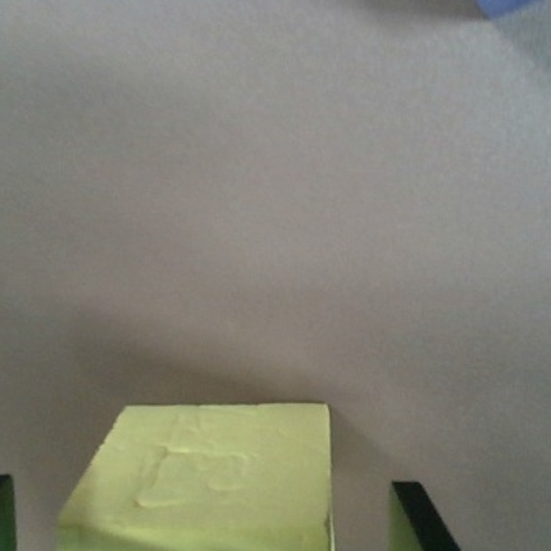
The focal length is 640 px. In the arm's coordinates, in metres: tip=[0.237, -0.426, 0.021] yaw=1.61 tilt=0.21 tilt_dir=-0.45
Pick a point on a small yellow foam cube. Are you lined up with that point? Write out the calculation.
Small yellow foam cube: pixel (200, 538)
Spot straight below the gripper: (203, 512)
Gap right in the image ≈ 0.006 m
Gap up in the image ≈ 0.017 m, ignoring height (the point only appears below the landing spot because of the viewpoint)
Image right, in the arm's axes = (cos(yaw), sin(yaw)) = (cos(1.61), sin(1.61)) = (-0.039, 0.999)
Image up, in the arm's axes = (-sin(yaw), cos(yaw)) = (-0.999, -0.039)
Move = gap right × image right + gap up × image up = 0.006 × (-0.039, 0.999) + 0.017 × (-0.999, -0.039) = (-0.017, 0.005) m
New position = tip + move = (0.237, -0.426) + (-0.017, 0.005) = (0.220, -0.421) m
Distance to move = √((-0.017)² + 0.005²) = 0.018 m
Lined up (within 0.02 m)? 0.018 < 0.02, so yes
